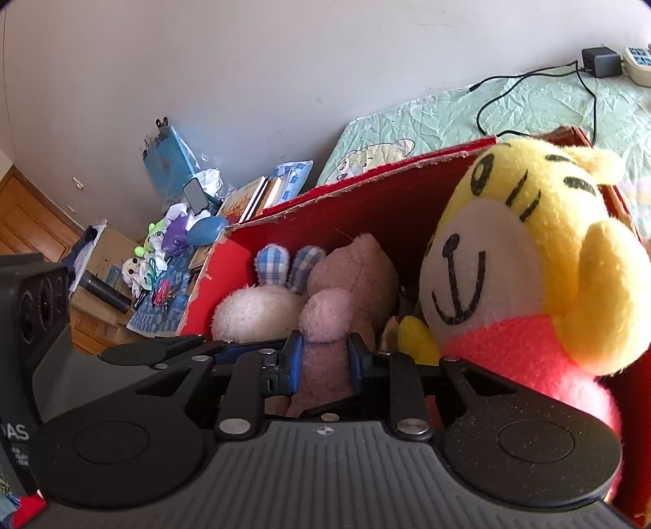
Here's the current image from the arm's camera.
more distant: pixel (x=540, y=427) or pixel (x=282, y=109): Pixel (x=282, y=109)
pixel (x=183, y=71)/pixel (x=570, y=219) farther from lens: Pixel (x=183, y=71)
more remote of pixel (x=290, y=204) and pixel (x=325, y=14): Pixel (x=325, y=14)
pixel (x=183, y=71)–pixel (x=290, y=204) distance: 60.7 cm
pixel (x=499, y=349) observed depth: 8.6 cm
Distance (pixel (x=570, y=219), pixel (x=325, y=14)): 53.1 cm
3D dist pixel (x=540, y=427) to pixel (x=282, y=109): 68.2 cm
